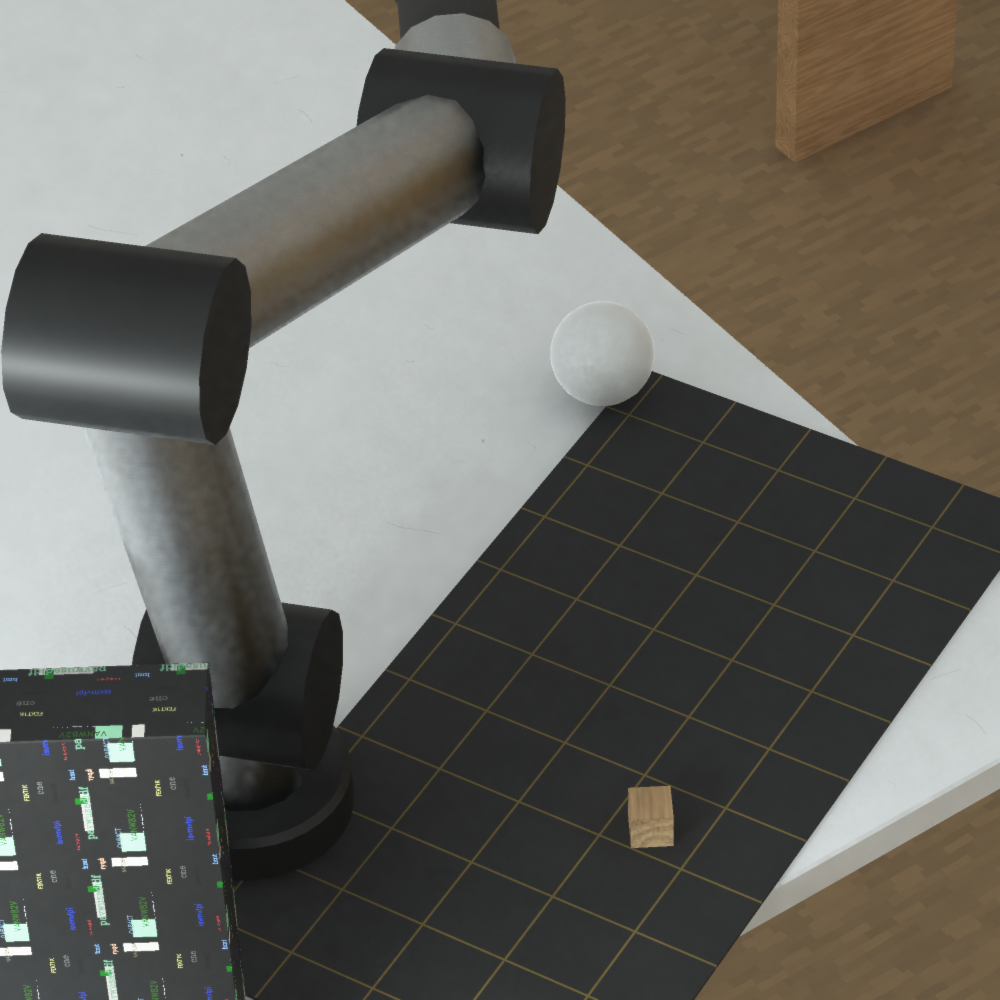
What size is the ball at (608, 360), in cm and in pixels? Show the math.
Physical size ≈ 6.6 cm
Edges: (565, 317), (639, 390)
Size in the image = sqrt((639 - 565)^2 + (390 - 317)^2) = 104 px
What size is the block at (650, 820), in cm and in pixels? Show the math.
Physical size ≈ 3.4 cm
Edges: (649, 787), (652, 846)
Size in the image = sqrt((652 - 649)^2 + (846 - 787)^2) = 59 px
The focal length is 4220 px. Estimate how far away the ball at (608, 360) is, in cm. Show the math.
Depth = focal length * physical size / size in the image = 4220 * 6.6 / 104 = 267.8 cm
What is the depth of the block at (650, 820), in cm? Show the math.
Depth = focal length * physical size / size in the image = 4220 * 3.4 / 59 = 243.2 cm
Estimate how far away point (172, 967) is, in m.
2.213
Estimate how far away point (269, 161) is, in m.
2.907
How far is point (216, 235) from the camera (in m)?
2.117
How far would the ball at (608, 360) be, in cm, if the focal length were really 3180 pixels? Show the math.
Depth = focal length * physical size / size in the image = 3180 * 6.6 / 104 = 201.8 cm
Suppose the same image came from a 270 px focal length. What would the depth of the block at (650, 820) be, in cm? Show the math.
Depth = focal length * physical size / size in the image = 270 * 3.4 / 59 = 15.6 cm
